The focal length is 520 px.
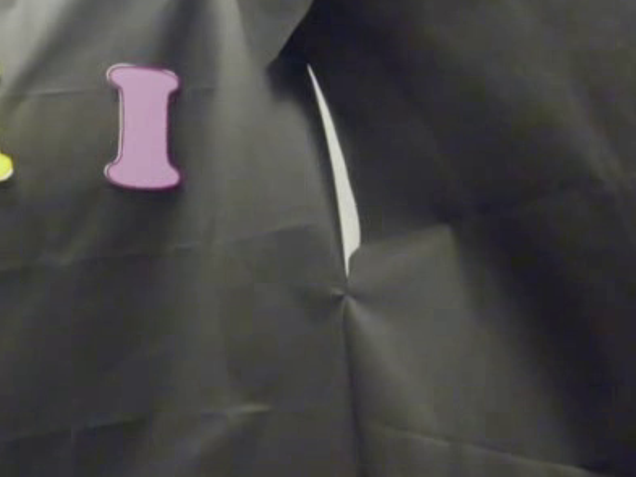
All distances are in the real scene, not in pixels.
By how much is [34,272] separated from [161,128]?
17.22 inches

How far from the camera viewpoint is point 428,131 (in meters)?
0.773

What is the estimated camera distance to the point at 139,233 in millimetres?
1016

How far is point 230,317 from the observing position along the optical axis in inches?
40.84

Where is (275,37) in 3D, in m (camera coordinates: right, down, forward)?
(-0.043, -0.442, 0.952)

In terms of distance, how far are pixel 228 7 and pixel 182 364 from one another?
36.62 inches

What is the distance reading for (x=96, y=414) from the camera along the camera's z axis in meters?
0.942

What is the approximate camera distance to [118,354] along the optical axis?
975 mm

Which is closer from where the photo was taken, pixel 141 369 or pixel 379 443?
pixel 379 443

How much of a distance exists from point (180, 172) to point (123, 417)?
23.79 inches

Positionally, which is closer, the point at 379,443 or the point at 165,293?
the point at 379,443

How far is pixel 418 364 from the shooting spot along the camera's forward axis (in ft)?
2.609

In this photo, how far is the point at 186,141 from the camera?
1065mm

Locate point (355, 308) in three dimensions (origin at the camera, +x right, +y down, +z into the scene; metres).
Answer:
(0.071, 0.139, 0.946)

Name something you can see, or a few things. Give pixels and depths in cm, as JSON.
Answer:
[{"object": "booth wall", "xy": [39, 361], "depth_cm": 90.5}]

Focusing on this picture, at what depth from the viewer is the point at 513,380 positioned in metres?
0.633

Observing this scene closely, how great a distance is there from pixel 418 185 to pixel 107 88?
68.3 cm

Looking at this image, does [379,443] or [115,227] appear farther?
[115,227]
